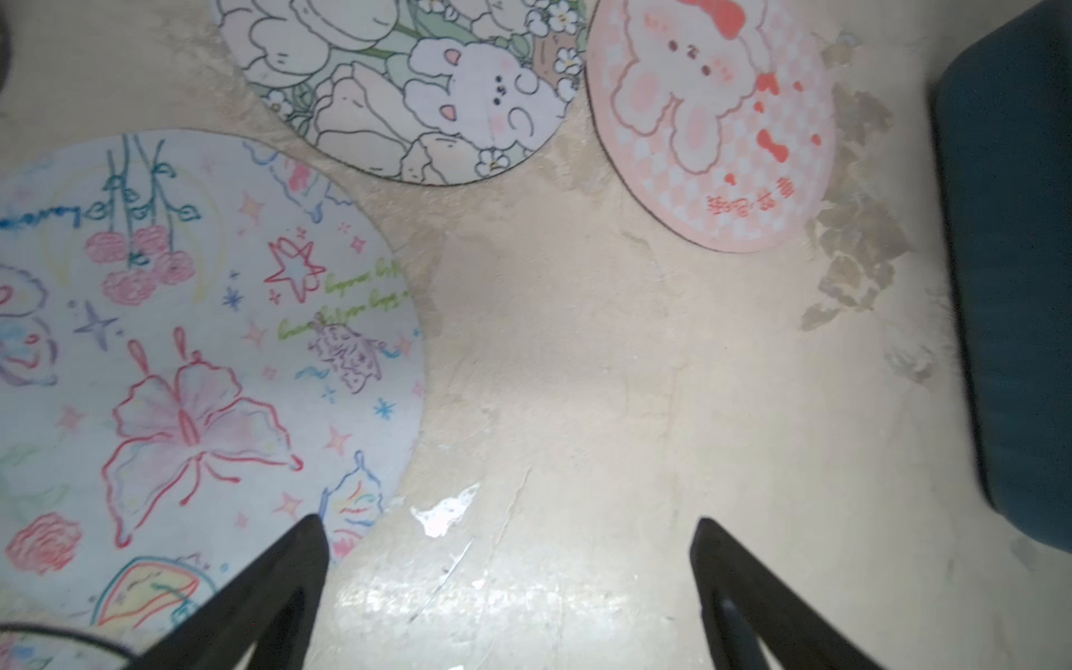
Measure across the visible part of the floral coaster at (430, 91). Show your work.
Real size ≈ 14.6 cm
Opposite edges: (257, 92), (575, 92)
Size in the image = 575 − 257 = 318 px
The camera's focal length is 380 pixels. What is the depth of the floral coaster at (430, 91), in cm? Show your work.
Distance from the camera = focal length × real size ÷ size in the image = 380 × 14.6 ÷ 318 = 17.4 cm
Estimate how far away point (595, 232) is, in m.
0.195
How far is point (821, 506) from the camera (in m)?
0.223
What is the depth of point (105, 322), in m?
0.139
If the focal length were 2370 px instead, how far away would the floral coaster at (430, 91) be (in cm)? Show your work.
Distance from the camera = focal length × real size ÷ size in the image = 2370 × 14.6 ÷ 318 = 108.8 cm
